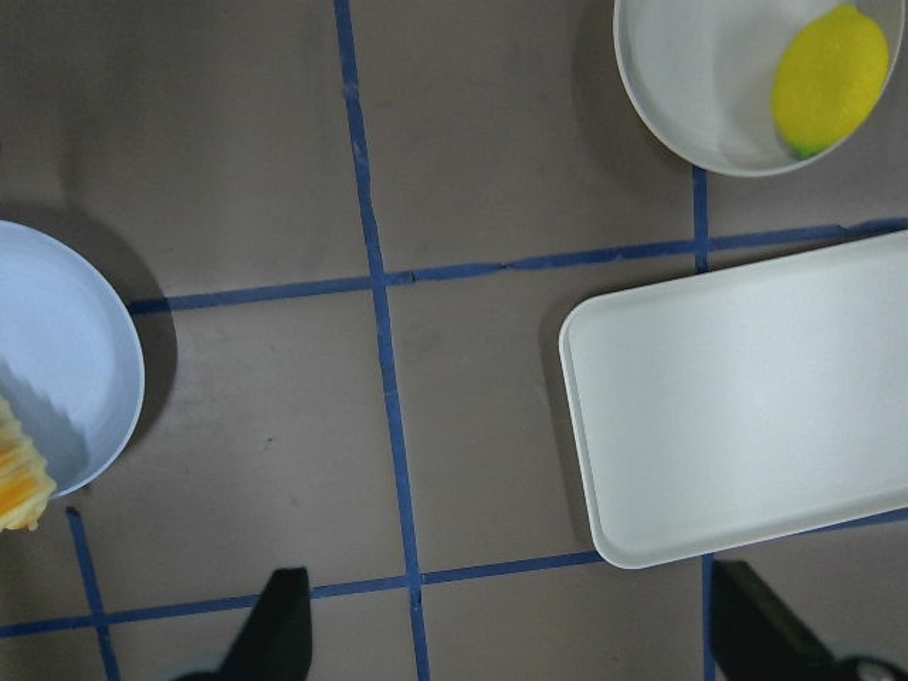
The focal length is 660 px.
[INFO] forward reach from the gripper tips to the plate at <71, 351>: 311 millimetres
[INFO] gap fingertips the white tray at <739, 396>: 403 millimetres
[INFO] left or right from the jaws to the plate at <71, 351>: left
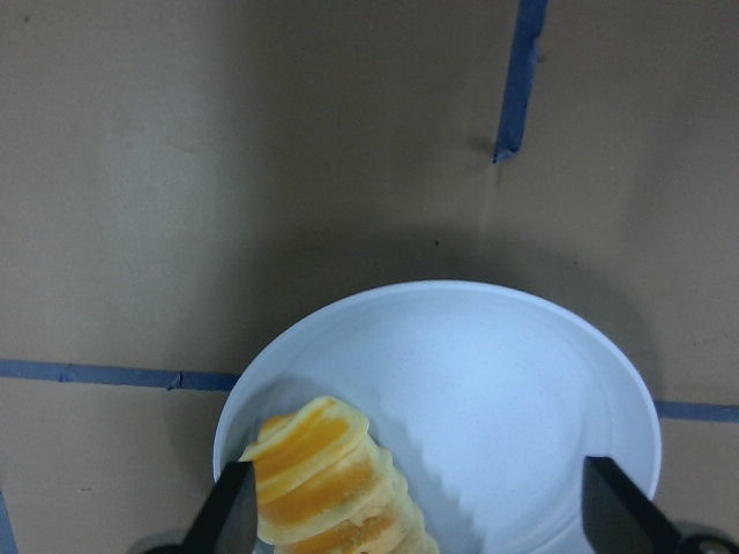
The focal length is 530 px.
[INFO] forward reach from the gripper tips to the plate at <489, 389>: 88 millimetres
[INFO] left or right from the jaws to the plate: right
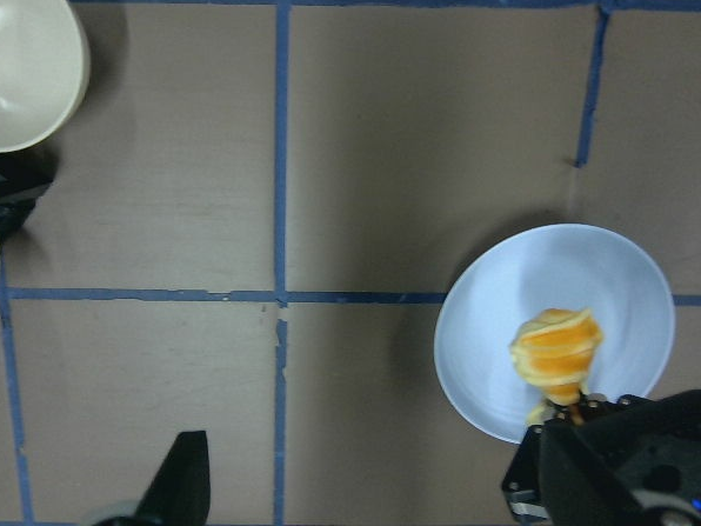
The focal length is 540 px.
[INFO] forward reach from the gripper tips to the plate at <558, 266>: 317 millimetres
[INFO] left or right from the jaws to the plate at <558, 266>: right
